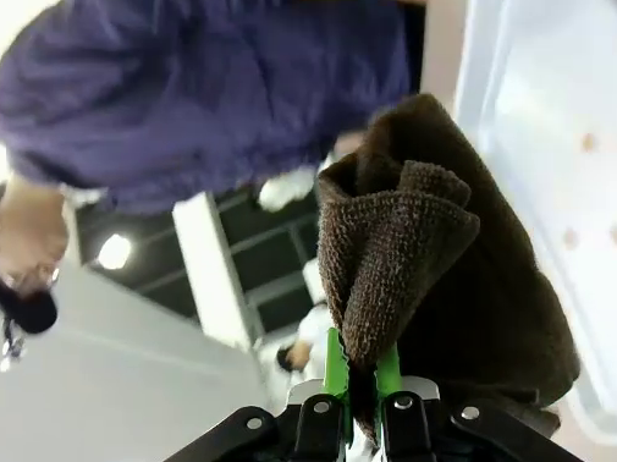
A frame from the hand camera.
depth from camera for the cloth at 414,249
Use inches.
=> 5
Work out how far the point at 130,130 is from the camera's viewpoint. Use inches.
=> 22
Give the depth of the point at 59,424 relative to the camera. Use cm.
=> 198
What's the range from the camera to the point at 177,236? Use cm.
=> 641
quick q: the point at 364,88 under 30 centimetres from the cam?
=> No.
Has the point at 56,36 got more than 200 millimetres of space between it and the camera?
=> Yes.
